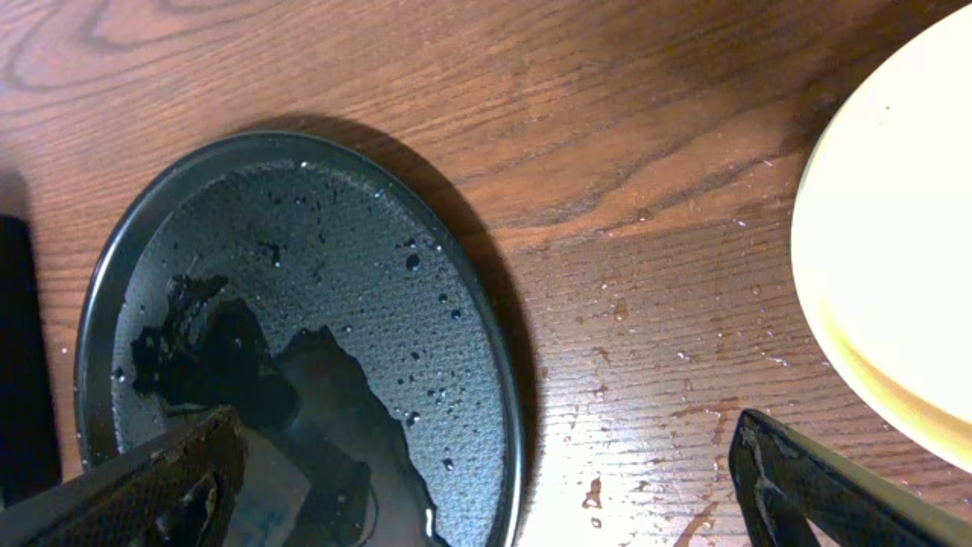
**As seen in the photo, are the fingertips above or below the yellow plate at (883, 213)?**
below

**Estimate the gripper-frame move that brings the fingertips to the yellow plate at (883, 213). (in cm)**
16.7 cm right, then 0.9 cm up, then 12.5 cm forward

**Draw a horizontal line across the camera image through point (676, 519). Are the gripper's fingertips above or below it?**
above

